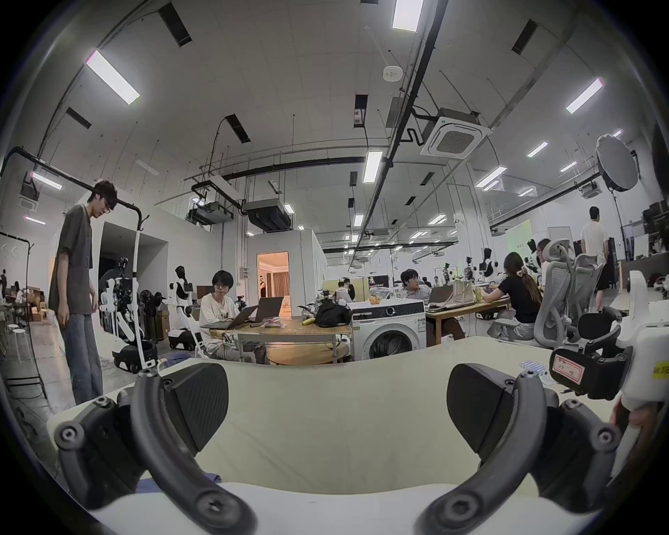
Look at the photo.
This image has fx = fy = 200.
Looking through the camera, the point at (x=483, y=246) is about 5.53 m away.
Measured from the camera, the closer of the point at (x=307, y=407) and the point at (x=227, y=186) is the point at (x=307, y=407).
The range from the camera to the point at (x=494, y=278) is 3.44 m.
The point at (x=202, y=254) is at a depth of 5.06 m.
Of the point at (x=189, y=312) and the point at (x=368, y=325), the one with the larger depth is the point at (x=189, y=312).
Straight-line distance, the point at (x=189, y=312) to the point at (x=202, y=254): 2.70 m.
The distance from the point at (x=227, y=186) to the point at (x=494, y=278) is 6.28 m.
